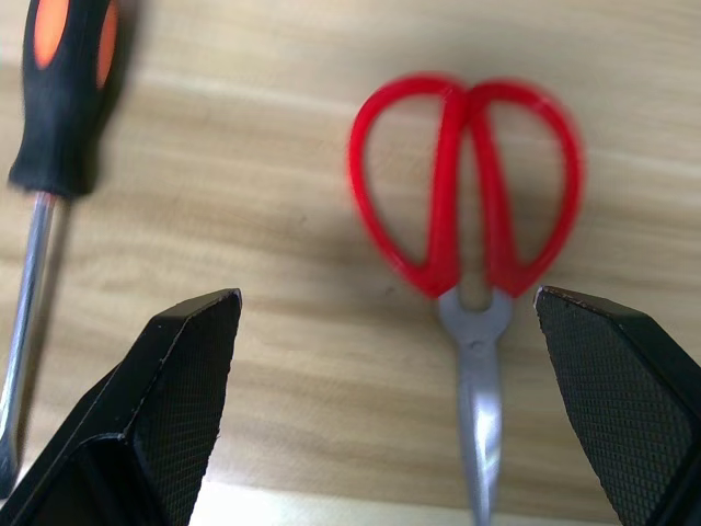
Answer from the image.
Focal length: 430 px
How far is pixel 168,48 located from the red-handled scissors at 469,225? Reply in plain English. If it isn't there, say "NOT_FOUND". Answer: Best guess: 13.6 centimeters.
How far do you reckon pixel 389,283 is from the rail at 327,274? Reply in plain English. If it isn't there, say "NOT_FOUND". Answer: NOT_FOUND
Any idea how far the slim screwdriver at 61,122 is from pixel 357,321? Reply in plain English. If it isn't there, say "NOT_FOUND". Answer: Around 12.3 centimeters, point to point.
